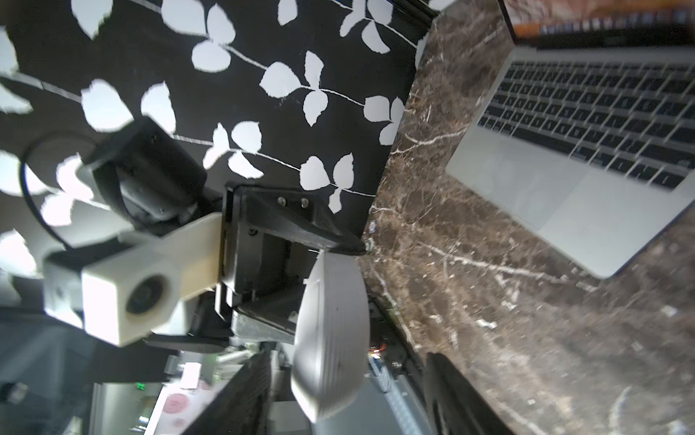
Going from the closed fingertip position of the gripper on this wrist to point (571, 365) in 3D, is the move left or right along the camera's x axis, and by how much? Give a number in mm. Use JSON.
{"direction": "right", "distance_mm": 253}

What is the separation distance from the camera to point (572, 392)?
265 millimetres

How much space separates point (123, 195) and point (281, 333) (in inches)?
5.79

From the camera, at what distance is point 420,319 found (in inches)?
19.22

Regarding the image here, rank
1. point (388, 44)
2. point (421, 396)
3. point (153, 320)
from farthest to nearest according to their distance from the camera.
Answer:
point (388, 44), point (421, 396), point (153, 320)

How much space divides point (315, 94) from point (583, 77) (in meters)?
0.551

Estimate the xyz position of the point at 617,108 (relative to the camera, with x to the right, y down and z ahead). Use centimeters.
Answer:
(31.0, -12.2, 27.5)

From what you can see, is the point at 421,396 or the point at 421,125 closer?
the point at 421,396

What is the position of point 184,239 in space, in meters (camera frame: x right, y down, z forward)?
(-0.098, 0.009, 0.150)

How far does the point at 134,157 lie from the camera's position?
168 millimetres

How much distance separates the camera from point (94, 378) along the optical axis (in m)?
0.705

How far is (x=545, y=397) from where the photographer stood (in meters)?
0.285

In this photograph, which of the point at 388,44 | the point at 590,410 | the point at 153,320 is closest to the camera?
the point at 153,320

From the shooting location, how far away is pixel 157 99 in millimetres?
562

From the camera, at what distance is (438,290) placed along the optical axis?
18.12 inches

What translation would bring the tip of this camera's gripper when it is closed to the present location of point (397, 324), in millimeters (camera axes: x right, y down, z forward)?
(120, 160, 452)

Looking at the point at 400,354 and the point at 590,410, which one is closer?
the point at 590,410

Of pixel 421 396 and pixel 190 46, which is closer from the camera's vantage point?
pixel 421 396

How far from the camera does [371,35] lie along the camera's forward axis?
2.204 feet

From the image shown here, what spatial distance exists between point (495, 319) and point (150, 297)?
40.6 cm

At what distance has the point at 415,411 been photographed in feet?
1.478

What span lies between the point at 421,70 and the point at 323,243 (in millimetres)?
688

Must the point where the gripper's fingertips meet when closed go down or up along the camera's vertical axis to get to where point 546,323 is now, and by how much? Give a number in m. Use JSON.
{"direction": "down", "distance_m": 0.064}

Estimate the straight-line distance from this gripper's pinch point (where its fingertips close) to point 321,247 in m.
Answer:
0.062

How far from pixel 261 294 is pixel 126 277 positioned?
0.090 meters

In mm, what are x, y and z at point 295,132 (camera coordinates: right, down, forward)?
(-137, -239, 683)

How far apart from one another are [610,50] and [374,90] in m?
0.511
